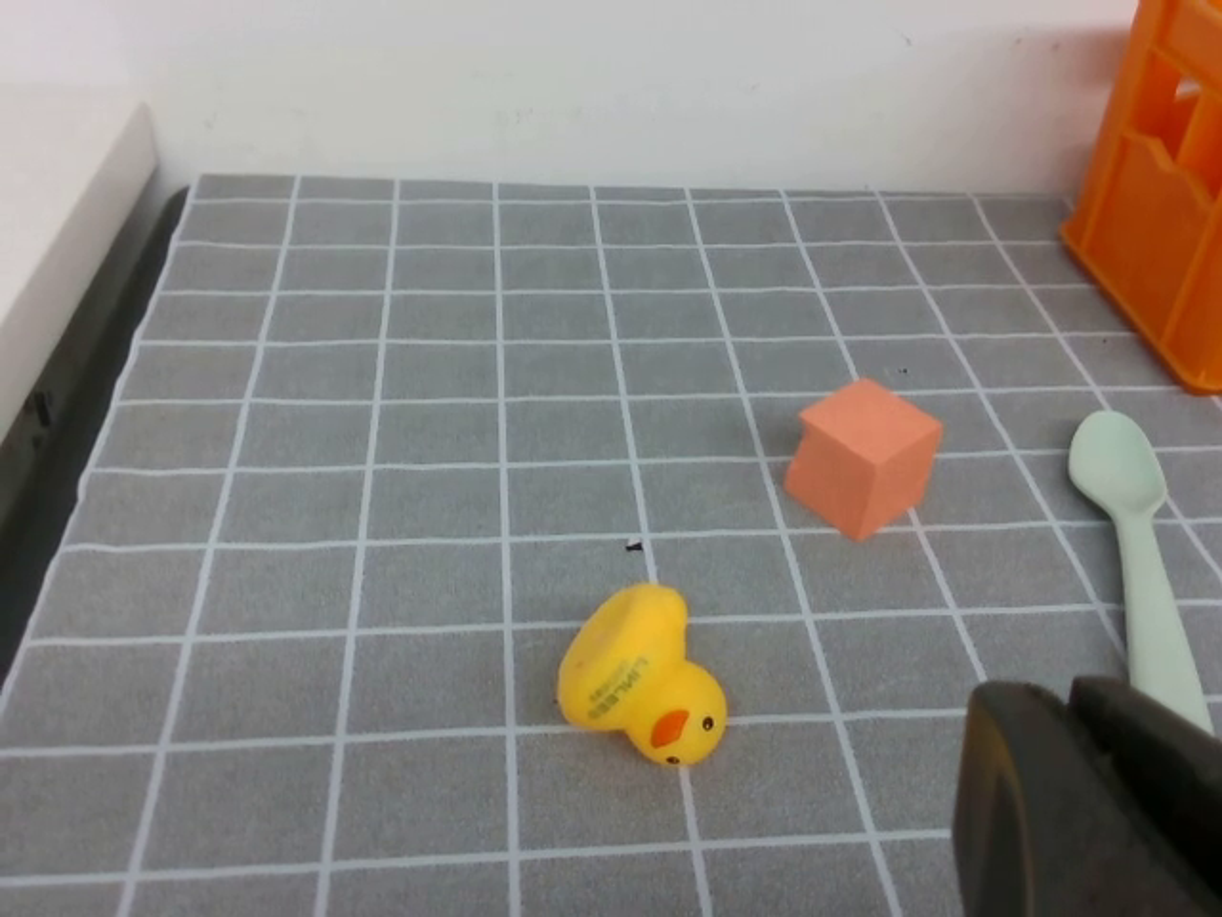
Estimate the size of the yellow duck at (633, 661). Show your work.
Actual span ≈ 4.9 cm
Opposite edges: (578, 636), (725, 703)
Span in pixels = √((725 − 578)² + (703 − 636)²) = 162 px
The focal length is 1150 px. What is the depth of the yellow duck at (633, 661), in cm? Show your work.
Distance = focal length × actual span ÷ span in pixels = 1150 × 4.9 ÷ 162 = 34.8 cm
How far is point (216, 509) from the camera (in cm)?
42.1
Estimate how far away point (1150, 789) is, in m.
0.092
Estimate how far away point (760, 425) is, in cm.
47.5
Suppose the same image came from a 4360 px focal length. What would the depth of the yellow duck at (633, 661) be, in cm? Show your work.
Distance = focal length × actual span ÷ span in pixels = 4360 × 4.9 ÷ 162 = 131.9 cm
